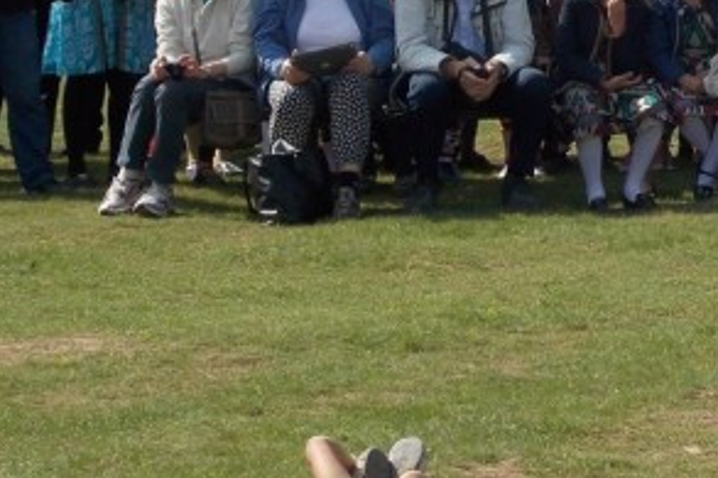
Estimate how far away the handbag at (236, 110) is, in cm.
1055.5
